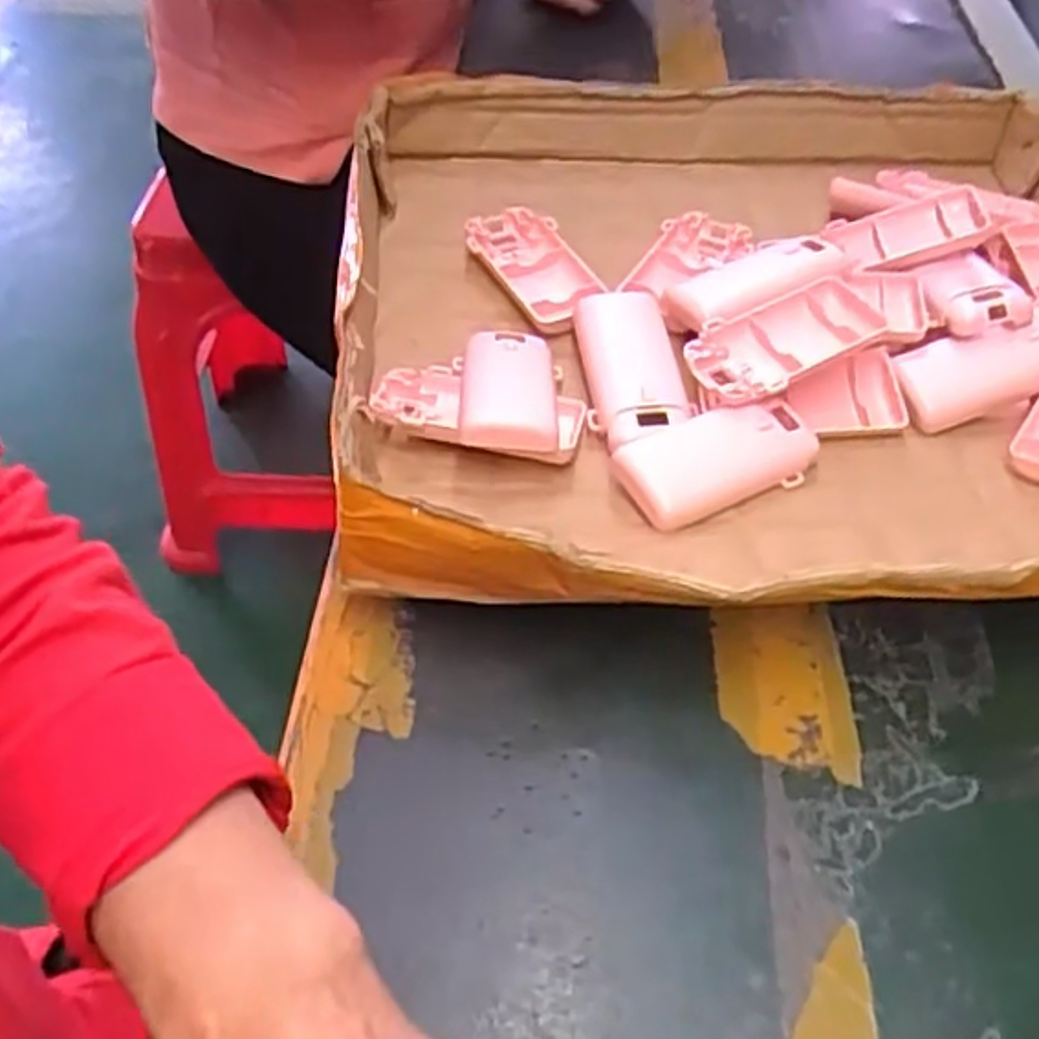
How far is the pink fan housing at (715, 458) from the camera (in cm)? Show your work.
Edges: (627, 496), (805, 426)
Physical size ≈ 8.5 cm
Size in pixels = √((805 - 627)² + (496 - 426)²) = 191 px
Focal length ≈ 1060 px
Distance from the camera = focal length × physical size / size in pixels = 1060 × 8.5 / 191 = 47.2 cm
